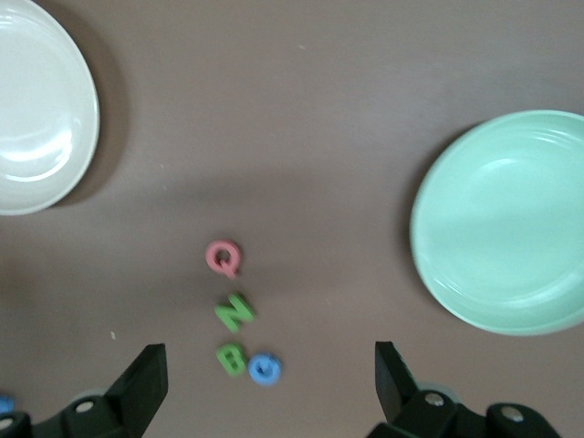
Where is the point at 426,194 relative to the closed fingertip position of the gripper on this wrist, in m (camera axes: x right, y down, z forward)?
(0.125, -0.082, 0.139)

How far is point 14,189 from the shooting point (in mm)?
346

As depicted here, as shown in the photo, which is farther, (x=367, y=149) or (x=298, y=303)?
(x=298, y=303)

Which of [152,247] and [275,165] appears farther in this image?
[152,247]

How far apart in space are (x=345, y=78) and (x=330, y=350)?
0.878 ft

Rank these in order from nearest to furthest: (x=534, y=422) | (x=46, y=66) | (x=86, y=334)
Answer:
(x=534, y=422)
(x=46, y=66)
(x=86, y=334)

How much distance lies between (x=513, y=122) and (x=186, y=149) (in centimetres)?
29.2

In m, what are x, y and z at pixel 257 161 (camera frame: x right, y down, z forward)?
(-0.034, -0.056, 0.336)

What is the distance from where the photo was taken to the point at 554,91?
306mm

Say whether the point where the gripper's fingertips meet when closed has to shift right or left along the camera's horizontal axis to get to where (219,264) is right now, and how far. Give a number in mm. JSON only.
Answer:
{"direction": "left", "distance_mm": 64}

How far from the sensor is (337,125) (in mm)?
325

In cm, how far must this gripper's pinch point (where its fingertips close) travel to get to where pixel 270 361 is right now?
22.1

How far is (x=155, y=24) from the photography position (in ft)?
1.052

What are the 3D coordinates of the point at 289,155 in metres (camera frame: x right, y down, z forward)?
(-0.004, -0.061, 0.333)

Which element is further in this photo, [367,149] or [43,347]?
[43,347]

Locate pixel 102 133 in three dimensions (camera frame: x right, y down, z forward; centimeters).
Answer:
(-18.7, -8.5, 34.2)

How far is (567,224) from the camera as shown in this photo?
1.055ft

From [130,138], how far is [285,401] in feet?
1.039

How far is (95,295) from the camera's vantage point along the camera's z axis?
0.375 metres

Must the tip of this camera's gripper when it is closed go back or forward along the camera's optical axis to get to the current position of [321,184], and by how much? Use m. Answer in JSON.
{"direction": "forward", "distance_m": 0.171}

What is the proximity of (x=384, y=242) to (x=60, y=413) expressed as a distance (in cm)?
28.7

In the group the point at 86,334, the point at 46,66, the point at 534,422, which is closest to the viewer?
the point at 534,422

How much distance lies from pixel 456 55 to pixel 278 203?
20.6 centimetres

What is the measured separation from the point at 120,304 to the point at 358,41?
35.2cm

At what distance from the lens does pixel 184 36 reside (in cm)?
32.1

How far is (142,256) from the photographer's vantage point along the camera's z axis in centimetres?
36.3

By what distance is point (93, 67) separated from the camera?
1.089 ft
